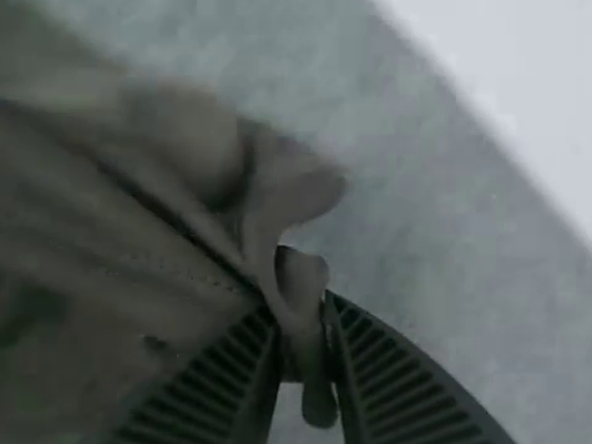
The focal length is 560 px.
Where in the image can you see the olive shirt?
[125, 207]

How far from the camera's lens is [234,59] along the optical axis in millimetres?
284

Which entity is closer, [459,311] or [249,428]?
[249,428]

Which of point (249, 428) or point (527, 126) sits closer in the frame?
point (249, 428)

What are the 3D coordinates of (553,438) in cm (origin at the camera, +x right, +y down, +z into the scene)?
(17.6, 14.8, 37.8)

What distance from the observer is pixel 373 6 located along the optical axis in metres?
0.32

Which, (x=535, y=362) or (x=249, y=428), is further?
(x=535, y=362)

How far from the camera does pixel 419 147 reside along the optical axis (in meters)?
0.34

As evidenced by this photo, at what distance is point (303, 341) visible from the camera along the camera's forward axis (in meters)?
0.12

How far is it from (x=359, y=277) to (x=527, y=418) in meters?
0.16

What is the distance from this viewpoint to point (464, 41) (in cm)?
34.1

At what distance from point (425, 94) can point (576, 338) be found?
0.688 feet

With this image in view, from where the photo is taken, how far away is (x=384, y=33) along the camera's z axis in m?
0.33

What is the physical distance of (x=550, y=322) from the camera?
1.246 ft

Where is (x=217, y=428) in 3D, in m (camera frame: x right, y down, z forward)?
(-0.012, 0.031, 0.088)

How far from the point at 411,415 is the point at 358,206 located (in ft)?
0.75

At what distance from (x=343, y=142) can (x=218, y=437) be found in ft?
0.78

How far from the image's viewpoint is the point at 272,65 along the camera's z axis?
293 millimetres
